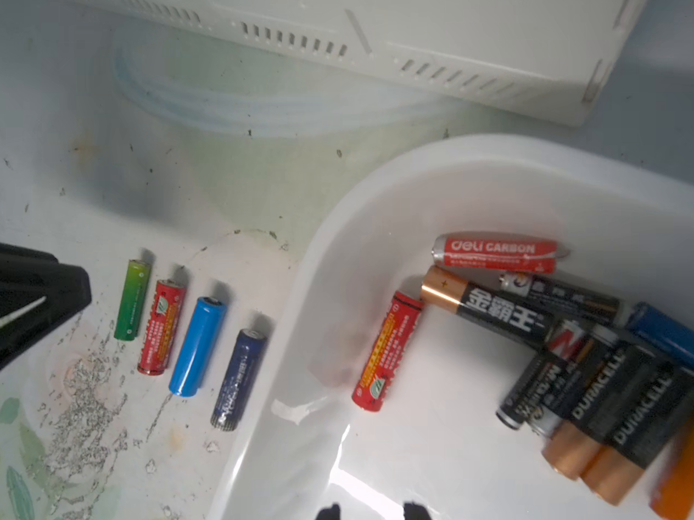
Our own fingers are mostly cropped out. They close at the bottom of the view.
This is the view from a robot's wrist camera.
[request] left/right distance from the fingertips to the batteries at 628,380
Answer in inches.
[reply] 3.5 in right
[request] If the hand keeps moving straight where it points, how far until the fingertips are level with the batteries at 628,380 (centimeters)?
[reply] 3.8 cm
